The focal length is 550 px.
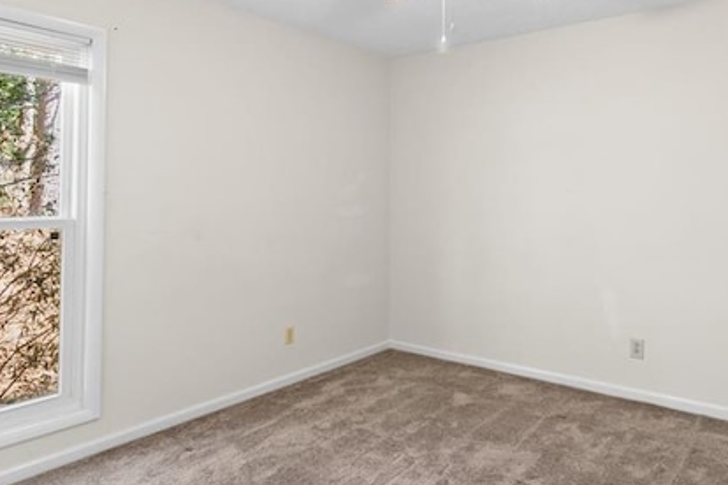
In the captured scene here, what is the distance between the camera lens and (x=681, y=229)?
310 cm

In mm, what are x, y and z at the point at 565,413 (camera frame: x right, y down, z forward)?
(1197, 1010, 3199)

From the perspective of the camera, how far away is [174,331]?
3278mm

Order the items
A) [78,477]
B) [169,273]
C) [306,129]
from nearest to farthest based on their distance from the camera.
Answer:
1. [78,477]
2. [169,273]
3. [306,129]

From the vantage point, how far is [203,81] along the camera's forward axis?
3.29 metres

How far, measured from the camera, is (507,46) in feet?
12.4

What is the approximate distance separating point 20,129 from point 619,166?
10.8 feet

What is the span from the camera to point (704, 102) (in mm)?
2954

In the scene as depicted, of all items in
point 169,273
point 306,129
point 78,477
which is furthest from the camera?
point 306,129

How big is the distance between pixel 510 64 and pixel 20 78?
2.89m

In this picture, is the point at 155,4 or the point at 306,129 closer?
the point at 155,4

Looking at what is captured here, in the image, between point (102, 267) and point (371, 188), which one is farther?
point (371, 188)

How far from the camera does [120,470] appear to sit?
9.15ft

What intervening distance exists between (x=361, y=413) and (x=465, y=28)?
2.58m

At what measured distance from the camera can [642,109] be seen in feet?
10.5

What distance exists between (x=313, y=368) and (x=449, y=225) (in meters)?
1.45

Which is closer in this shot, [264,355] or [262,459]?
[262,459]

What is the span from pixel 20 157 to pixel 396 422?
234 centimetres

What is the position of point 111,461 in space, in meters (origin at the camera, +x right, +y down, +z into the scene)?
(-1.20, 1.05, 2.89)

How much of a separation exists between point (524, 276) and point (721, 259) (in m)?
1.26

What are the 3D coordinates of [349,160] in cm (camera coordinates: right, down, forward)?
(-10, -63, 423)

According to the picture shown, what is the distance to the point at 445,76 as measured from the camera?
4.16m

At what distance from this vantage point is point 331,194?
13.5 ft
